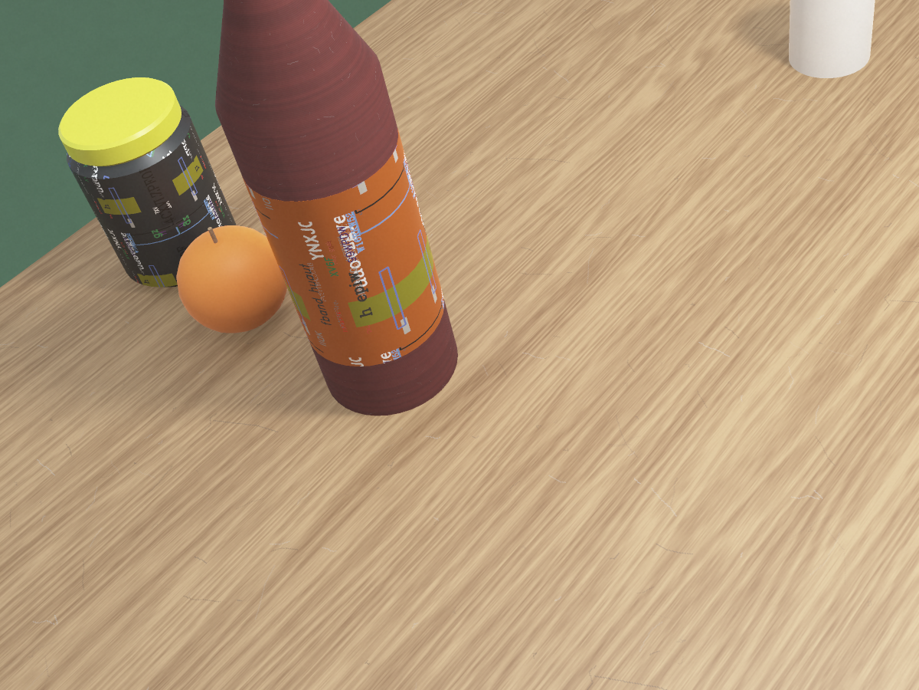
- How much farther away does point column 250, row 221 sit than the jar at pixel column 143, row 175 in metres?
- around 0.100 meters
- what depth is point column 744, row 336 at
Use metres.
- around 0.599 meters
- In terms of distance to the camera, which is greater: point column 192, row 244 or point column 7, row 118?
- point column 7, row 118
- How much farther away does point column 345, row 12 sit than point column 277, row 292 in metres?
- around 2.110 meters
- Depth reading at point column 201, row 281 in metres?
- around 0.634 meters
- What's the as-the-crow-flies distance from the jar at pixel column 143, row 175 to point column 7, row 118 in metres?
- around 2.299 meters
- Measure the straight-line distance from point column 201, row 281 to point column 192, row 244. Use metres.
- around 0.029 meters
